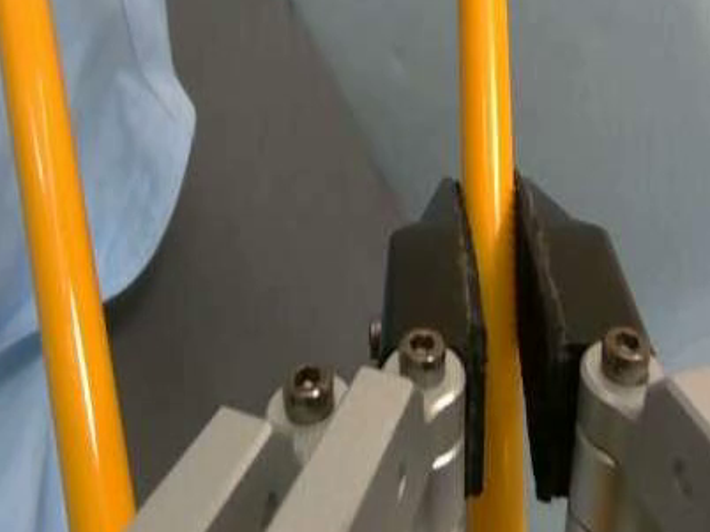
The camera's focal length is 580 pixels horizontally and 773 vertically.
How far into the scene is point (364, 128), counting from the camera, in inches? 24.6 inches
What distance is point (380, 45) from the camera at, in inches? 23.8 inches
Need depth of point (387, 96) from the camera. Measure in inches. 24.2 inches
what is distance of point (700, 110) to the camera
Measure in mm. 458 millimeters
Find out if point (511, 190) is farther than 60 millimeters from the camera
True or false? true
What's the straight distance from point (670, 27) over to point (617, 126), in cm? 7.8 centimeters
